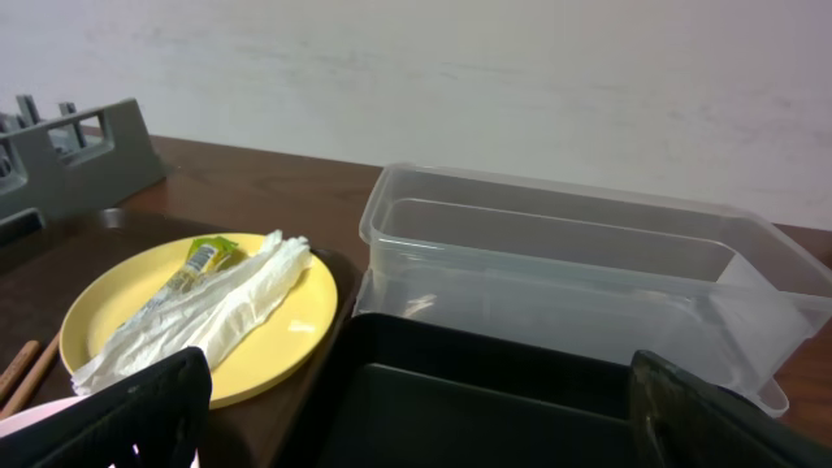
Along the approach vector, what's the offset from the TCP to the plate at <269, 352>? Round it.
Approx. 17 cm.
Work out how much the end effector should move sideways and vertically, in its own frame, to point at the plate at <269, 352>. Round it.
Shift 10 cm left and 13 cm down.
